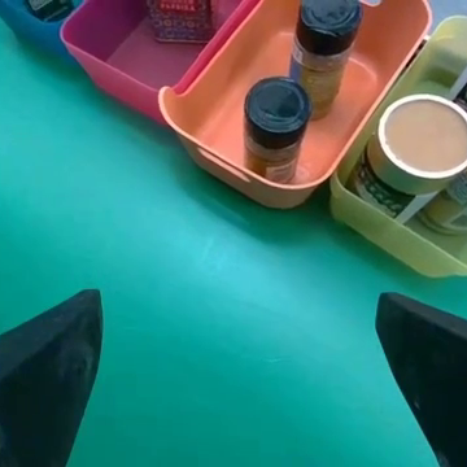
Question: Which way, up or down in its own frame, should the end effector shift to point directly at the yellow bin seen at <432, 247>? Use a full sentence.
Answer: To aim directly at the yellow bin seen at <432, 247>, the end effector must shift, in its own frame, down.

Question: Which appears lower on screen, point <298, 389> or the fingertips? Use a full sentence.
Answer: Point <298, 389> is lower in the image.

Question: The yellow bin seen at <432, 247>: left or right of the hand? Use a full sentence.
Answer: Relative to my fingers, the yellow bin seen at <432, 247> is on my right.

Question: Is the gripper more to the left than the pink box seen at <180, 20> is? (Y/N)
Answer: N

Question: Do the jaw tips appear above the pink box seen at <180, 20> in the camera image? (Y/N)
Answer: N.

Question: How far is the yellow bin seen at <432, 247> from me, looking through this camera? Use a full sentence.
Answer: The yellow bin seen at <432, 247> lies at roughly 28.2 centimeters from the camera.

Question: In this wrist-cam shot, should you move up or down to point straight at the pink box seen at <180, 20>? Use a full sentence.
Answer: To point straight at the pink box seen at <180, 20>, the robot's hand shifts in its camera picture up.

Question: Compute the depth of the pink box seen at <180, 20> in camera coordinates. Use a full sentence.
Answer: The pink box seen at <180, 20> has a depth from the camera of 39.7 centimeters.

